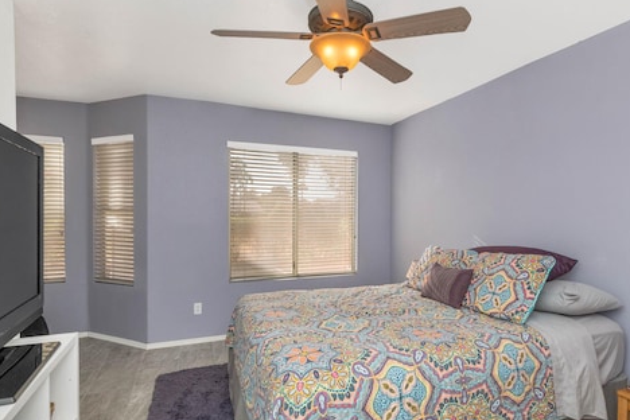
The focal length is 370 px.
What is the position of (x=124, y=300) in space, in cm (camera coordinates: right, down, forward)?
(-193, 94, 383)

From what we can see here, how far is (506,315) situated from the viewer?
1.99 m

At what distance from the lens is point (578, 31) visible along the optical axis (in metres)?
2.25

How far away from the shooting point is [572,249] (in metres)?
2.37

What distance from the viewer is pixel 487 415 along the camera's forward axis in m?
1.56

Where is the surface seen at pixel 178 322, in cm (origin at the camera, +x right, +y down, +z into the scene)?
(-137, 115, 376)

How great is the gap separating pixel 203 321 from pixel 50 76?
2.58m

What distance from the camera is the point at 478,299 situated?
2.18 meters

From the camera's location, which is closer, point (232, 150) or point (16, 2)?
point (16, 2)

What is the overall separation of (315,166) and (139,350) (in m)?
2.66

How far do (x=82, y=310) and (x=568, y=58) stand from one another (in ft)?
16.2

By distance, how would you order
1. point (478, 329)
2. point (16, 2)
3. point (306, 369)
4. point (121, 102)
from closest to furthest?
point (306, 369)
point (478, 329)
point (16, 2)
point (121, 102)

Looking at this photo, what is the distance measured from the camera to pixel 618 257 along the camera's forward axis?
6.88 feet

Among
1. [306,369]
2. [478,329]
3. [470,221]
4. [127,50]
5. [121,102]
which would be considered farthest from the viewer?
[121,102]

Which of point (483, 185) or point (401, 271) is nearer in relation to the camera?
point (483, 185)

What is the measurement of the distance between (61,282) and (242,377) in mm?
2993

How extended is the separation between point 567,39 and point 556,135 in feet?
2.00

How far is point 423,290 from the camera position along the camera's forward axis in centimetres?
265

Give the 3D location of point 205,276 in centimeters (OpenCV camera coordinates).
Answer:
(-113, 70, 388)

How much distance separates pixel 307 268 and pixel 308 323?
2.32m

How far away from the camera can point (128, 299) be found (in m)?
3.80

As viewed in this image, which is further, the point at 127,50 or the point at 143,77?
the point at 143,77

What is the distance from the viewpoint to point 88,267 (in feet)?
13.2
